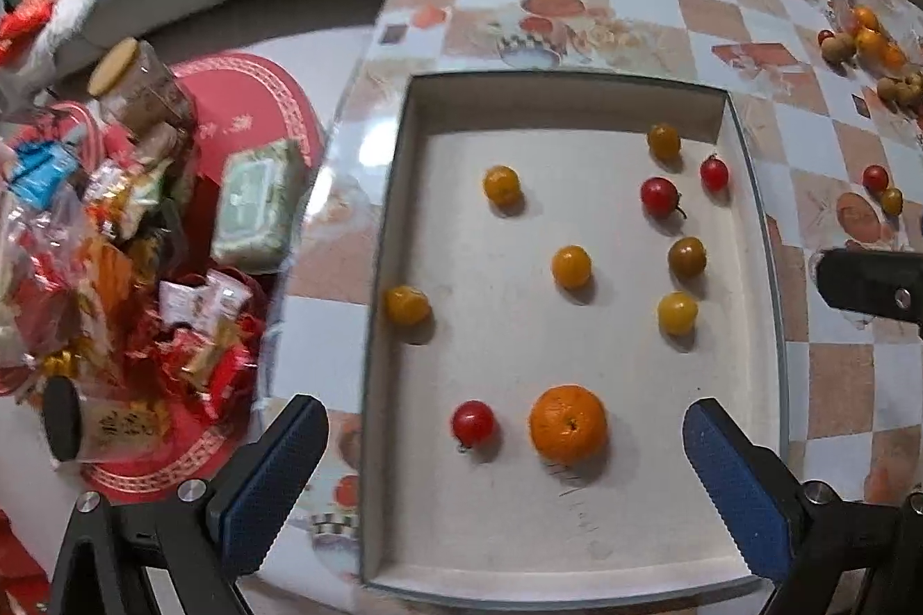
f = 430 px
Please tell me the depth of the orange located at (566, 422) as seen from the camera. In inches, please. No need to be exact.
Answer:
7 inches
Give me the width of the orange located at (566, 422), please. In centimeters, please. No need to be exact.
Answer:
4 centimeters
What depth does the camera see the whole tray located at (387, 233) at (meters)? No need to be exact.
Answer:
0.22 meters
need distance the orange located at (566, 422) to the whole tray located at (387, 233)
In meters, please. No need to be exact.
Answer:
0.13 meters
